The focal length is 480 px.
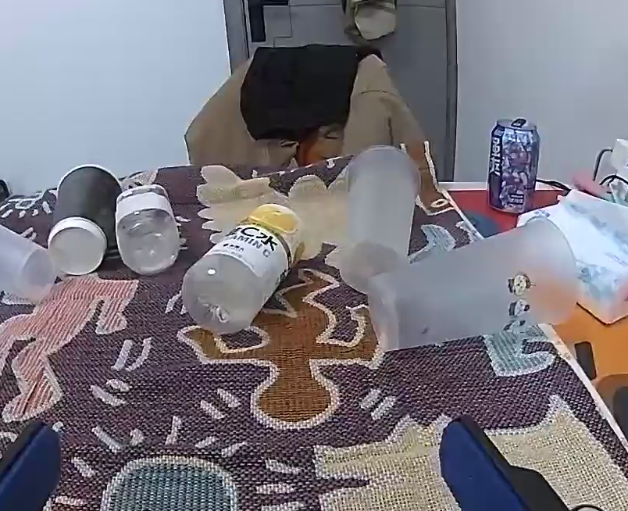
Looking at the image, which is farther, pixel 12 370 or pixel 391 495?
pixel 12 370

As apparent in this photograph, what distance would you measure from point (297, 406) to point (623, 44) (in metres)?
1.076

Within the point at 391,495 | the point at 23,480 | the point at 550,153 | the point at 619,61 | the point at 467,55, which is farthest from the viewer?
the point at 467,55

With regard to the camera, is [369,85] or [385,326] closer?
[385,326]

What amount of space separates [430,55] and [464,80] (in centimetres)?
16.7

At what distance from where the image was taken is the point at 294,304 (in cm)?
41.5

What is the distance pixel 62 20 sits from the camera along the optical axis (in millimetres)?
1532

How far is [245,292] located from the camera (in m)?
0.366

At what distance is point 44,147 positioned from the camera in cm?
174.7

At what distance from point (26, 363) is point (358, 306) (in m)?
0.287

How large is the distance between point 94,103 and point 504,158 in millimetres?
1664

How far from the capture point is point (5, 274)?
41.2cm

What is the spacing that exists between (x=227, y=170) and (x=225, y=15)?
1.270 meters

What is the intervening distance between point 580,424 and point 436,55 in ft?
5.948

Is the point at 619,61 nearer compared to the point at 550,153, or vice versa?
the point at 619,61

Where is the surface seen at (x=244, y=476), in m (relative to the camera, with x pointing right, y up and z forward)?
(-0.038, -0.128, 0.256)

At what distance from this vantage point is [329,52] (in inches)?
41.60

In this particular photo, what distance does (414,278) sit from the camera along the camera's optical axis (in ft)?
1.130

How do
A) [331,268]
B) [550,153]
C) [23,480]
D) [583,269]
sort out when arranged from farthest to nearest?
[550,153] > [331,268] > [583,269] > [23,480]

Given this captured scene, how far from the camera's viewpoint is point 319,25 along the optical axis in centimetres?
169.0

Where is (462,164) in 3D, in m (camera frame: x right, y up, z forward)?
(0.629, 0.383, 1.936)

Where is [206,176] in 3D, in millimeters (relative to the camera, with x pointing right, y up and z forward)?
(-145, 109, 641)

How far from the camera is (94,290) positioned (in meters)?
0.444
